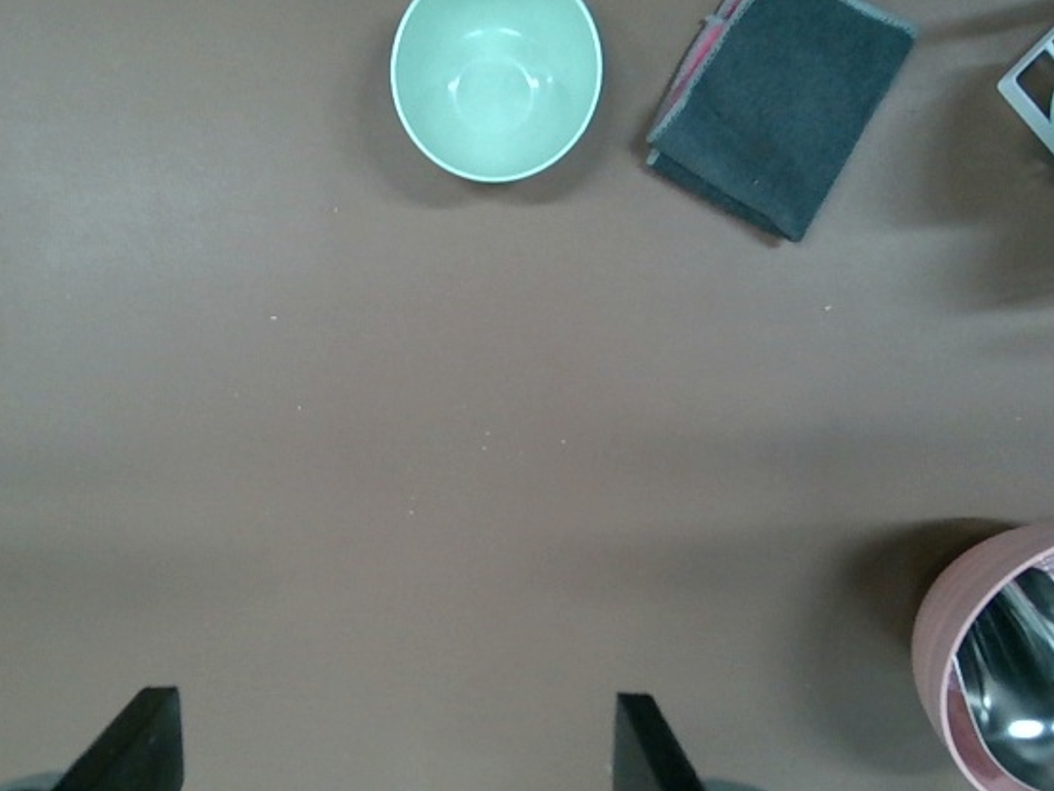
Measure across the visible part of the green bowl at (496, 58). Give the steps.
Actual size ≈ 12.1 cm
Opposite edges: (391, 81), (601, 81)
Size in the image = 601 - 391 = 210 px
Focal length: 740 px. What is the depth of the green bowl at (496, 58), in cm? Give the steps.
Depth = focal length · actual size / size in the image = 740 · 12.1 / 210 = 42.6 cm
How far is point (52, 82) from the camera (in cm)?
47.3
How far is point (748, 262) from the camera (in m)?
0.482
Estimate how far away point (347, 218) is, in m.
0.484
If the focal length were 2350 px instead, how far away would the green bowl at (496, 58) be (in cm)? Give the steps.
Depth = focal length · actual size / size in the image = 2350 · 12.1 / 210 = 135.4 cm
